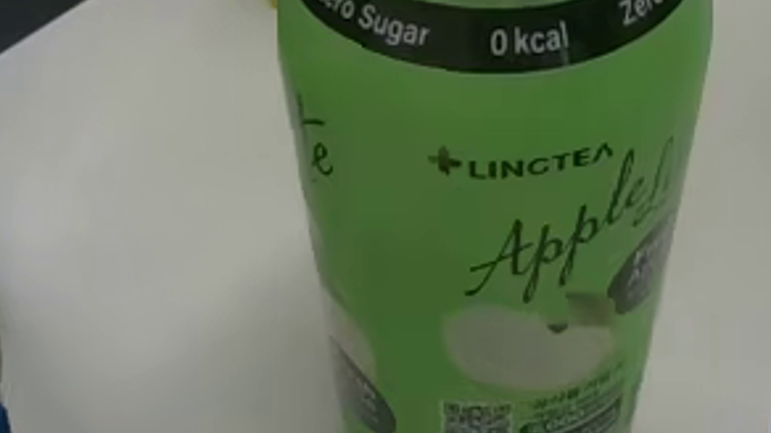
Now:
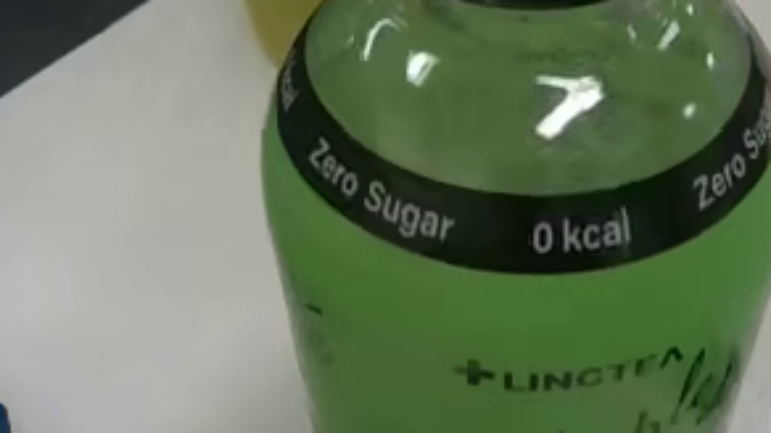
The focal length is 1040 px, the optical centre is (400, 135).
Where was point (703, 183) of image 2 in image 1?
[628, 4]
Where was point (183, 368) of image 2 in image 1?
[194, 275]
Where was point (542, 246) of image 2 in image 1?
[498, 49]
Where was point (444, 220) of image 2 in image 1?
[422, 30]
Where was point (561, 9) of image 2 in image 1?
out of view
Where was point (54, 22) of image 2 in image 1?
[56, 3]
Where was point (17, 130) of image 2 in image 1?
[37, 69]
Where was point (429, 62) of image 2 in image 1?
out of view
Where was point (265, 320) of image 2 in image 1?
[269, 234]
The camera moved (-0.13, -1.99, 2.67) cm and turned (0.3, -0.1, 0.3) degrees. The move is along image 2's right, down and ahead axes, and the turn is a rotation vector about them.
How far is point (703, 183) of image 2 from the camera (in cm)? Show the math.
In image 1: (628, 4)
Lens distortion: small
Corrected for the turn = (628, 4) rotated by (-0.3, 0.1, -0.3) degrees = (629, 8)
Parallax in y = 8 - 183 = -175 px
Pixels from centre = 8 - 135 = -127 px
Depth = (focal length · move down - pixels from centre · move ahead) / parallax = (1040 · (-1.99) - (-127) · 2.67) / (-175) = (-2069.6 - (-339.09)) / (-175) = -1730.51 / (-175) = 9.9 cm
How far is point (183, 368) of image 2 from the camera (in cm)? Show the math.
In image 1: (194, 275)
Lens distortion: small
Corrected for the turn = (194, 275) rotated by (-0.3, 0.1, -0.3) degrees = (196, 282)
Parallax in y = 282 - 368 = -86 px
Pixels from centre = 282 - 135 = 147 px
Depth = (focal length · move down - pixels from centre · move ahead) / parallax = (1040 · (-1.99) - 147 · 2.67) / (-86) = (-2069.6 - 392.49) / (-86) = -2462.09 / (-86) = 28.6 cm
